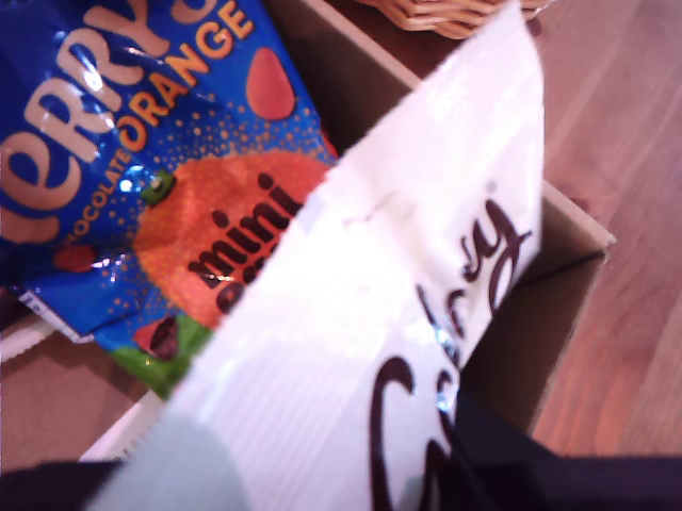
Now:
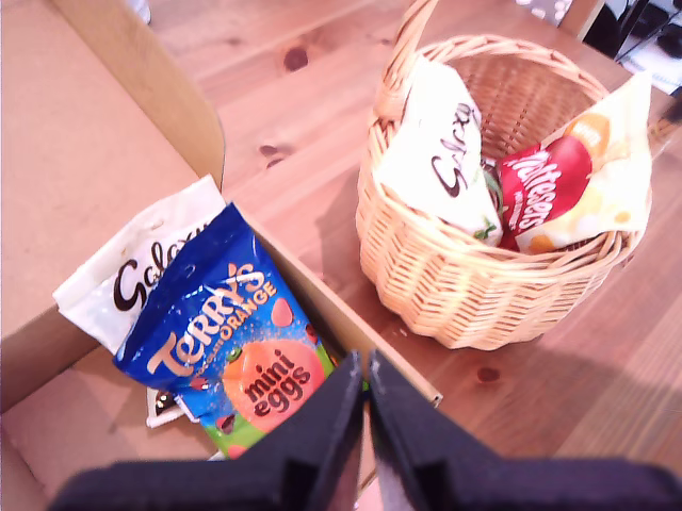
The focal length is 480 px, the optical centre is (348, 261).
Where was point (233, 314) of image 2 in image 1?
[146, 86]
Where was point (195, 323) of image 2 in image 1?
[45, 99]
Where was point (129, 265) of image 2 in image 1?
out of view
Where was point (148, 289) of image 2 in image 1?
out of view
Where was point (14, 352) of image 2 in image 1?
out of view
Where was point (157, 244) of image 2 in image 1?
out of view
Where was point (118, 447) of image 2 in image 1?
out of view
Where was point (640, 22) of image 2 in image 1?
out of view
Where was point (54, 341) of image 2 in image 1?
out of view
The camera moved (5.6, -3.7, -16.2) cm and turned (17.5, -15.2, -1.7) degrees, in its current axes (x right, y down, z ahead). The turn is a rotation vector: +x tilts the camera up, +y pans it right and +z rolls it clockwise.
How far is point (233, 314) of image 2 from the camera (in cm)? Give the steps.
In image 1: (146, 86)
Lens distortion: small
Without the rotation = (146, 86) rotated by (-17.5, 15.2, 1.7) degrees = (294, 243)
Parallax in y = 243 - 314 = -71 px
Pixels from centre = 243 - 261 = -18 px
Depth = (focal length × move down - pixels from centre × move ahead) / parallax = (480 × (-3.7) - (-18) × (-16.2)) / (-71) = (-1776 - 291.6) / (-71) = -2067.6 / (-71) = 29.1 cm
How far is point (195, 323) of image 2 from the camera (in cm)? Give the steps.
In image 1: (45, 99)
Lens distortion: small
Without the rotation = (45, 99) rotated by (-17.5, 15.2, 1.7) degrees = (213, 255)
Parallax in y = 255 - 323 = -68 px
Pixels from centre = 255 - 261 = -6 px
Depth = (focal length × move down - pixels from centre × move ahead) / parallax = (480 × (-3.7) - (-6) × (-16.2)) / (-68) = (-1776 - 97.2) / (-68) = -1873.2 / (-68) = 27.5 cm
